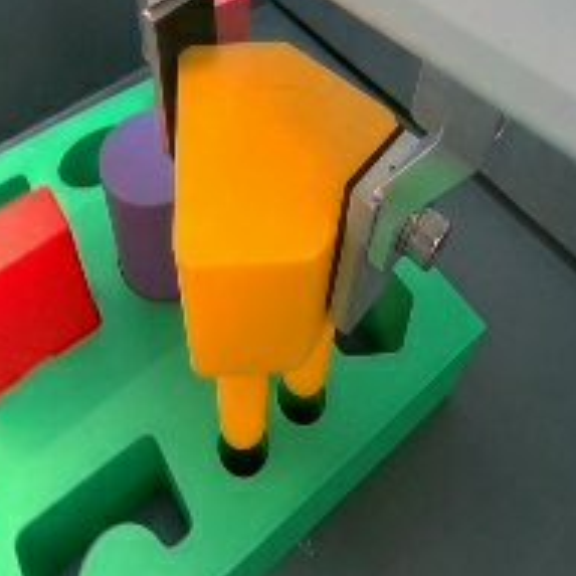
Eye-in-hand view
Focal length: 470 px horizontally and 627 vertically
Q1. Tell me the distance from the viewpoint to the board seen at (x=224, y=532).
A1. 18.2 centimetres or so.

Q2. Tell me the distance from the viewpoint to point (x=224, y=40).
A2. 28.3 centimetres or so.

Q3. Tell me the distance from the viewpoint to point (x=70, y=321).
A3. 20.7 centimetres or so.

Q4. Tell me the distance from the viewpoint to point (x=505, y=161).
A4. 35.0 centimetres or so.

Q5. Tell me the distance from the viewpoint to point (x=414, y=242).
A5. 11.3 centimetres or so.

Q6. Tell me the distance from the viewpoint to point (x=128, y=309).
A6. 22.7 centimetres or so.

